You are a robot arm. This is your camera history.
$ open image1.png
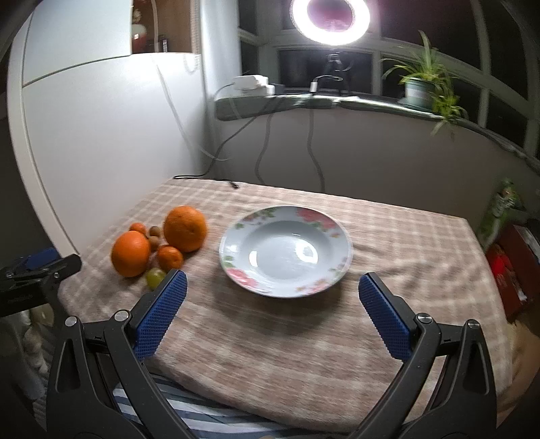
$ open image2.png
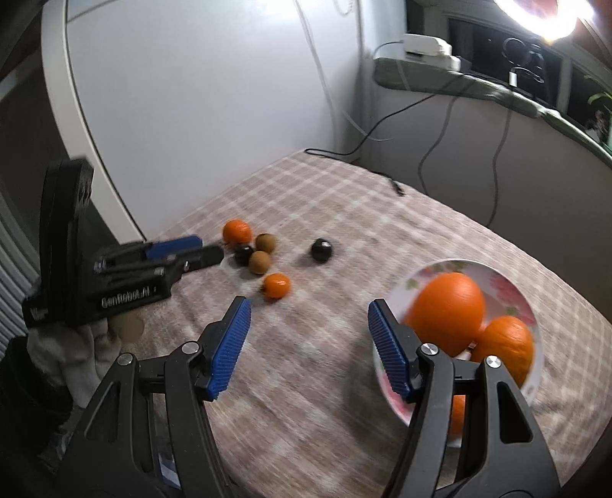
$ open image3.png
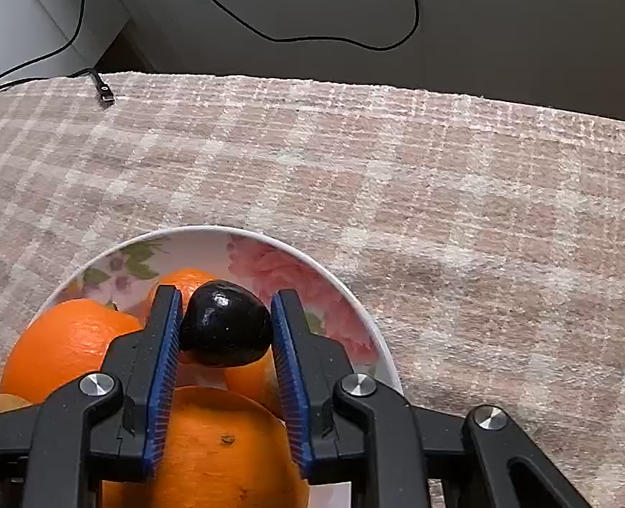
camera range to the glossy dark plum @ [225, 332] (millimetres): 113
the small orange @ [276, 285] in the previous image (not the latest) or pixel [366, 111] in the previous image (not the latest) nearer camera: small orange @ [276, 285] in the previous image (not the latest)
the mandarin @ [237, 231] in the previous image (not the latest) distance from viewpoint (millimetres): 271
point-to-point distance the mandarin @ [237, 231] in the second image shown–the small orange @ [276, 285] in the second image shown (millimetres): 90
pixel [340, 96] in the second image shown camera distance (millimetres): 507
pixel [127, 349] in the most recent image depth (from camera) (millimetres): 92
